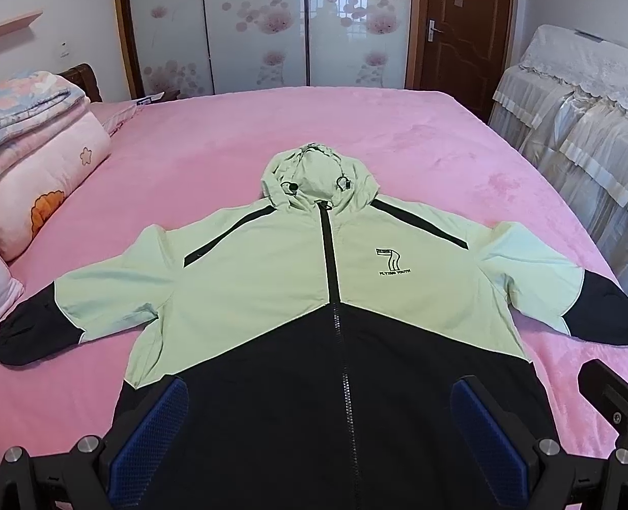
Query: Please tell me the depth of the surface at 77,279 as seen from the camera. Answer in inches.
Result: 18.0 in.
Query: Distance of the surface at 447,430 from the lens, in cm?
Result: 27.9 cm.
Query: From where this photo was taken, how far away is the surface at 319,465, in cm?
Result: 26.1 cm.
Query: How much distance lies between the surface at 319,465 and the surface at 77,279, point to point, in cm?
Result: 51.8 cm.
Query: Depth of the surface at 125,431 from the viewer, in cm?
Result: 6.5 cm.
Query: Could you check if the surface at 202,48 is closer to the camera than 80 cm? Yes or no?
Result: No.
